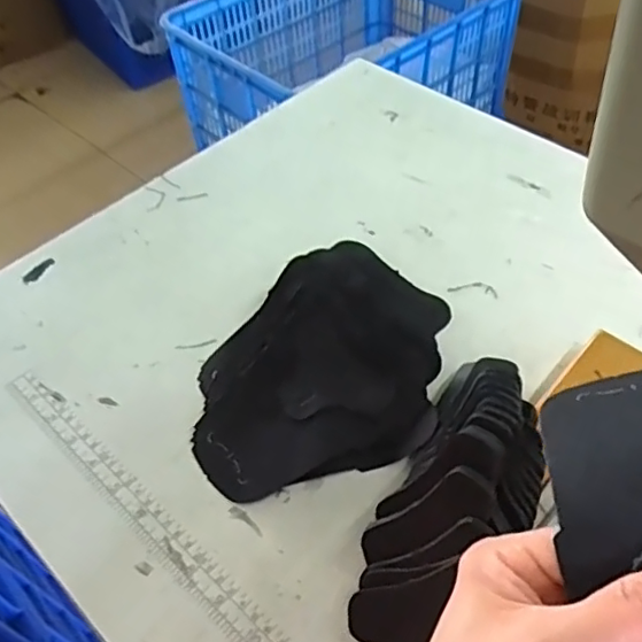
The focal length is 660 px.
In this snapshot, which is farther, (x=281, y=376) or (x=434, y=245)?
(x=434, y=245)

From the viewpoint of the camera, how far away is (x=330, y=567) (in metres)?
0.38

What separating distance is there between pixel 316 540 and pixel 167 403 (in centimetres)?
14.5

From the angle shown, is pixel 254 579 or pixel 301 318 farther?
pixel 301 318

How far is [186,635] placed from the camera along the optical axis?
1.207 ft

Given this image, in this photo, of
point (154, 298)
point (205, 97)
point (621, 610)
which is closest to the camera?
point (621, 610)

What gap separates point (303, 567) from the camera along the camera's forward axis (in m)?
0.39

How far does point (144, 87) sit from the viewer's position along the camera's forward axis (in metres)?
2.13

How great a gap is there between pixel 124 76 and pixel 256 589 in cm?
209.9

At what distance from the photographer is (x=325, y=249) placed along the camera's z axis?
0.53 meters

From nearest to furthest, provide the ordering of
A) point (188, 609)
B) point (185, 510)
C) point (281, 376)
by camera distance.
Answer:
point (188, 609) → point (185, 510) → point (281, 376)

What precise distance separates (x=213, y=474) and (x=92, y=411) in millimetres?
108

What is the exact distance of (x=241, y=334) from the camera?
19.51 inches

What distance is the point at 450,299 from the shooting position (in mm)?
502

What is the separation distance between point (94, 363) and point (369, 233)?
0.794 ft

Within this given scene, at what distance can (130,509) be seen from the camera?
41.9 cm

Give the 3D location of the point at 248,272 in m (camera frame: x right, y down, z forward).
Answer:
(-0.060, -0.040, 0.546)

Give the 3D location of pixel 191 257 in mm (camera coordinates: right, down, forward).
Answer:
(-110, -54, 564)

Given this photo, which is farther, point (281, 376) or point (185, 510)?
point (281, 376)

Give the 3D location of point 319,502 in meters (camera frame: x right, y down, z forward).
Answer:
(-0.001, 0.114, 0.412)

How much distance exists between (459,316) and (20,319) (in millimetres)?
342

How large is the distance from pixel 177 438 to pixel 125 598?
0.341 ft

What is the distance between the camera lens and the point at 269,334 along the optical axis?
1.572 ft
